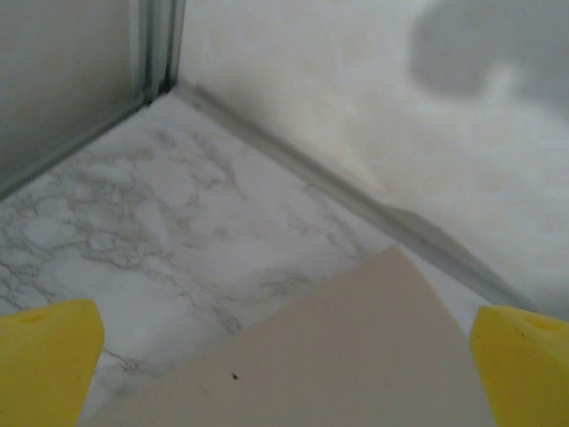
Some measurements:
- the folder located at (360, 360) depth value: 273 millimetres
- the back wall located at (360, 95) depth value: 319 millimetres
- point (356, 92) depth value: 319 millimetres
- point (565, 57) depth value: 229 millimetres
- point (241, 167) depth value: 357 millimetres
